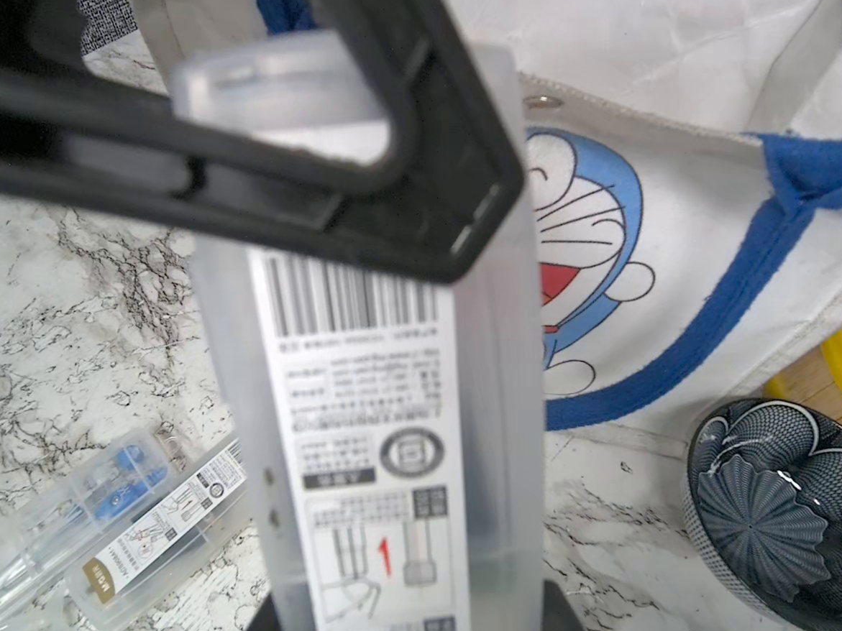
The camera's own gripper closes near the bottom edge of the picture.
From the fingertips, the distance to the dark patterned bowl @ column 811, row 517 comes to 0.300 m.
Seen from the wrist camera, the cartoon cat @ column 588, row 239 is offset from the fingertips by 0.075 m right.
Along the gripper's pointing direction, the cartoon cat @ column 588, row 239 lies ahead of the fingertips by 0.141 m.
